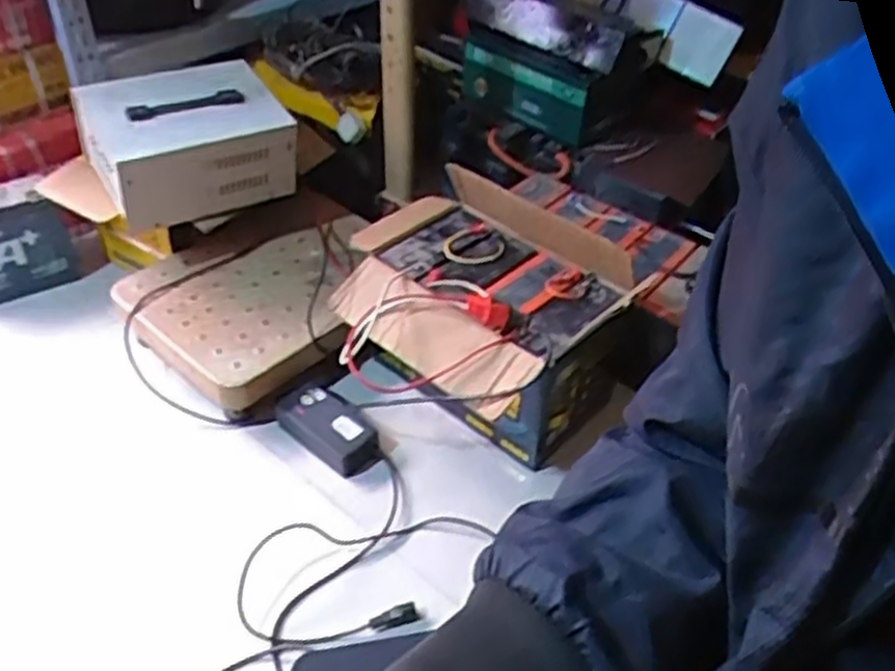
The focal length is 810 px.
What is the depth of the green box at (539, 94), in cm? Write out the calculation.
Opposite edges: (464, 48), (614, 103)
Real size ≈ 27.6 cm
Apparent size = √((614 - 464)² + (103 - 48)²) = 160 px
Depth = focal length × real size / apparent size = 810 × 27.6 / 160 = 139.7 cm
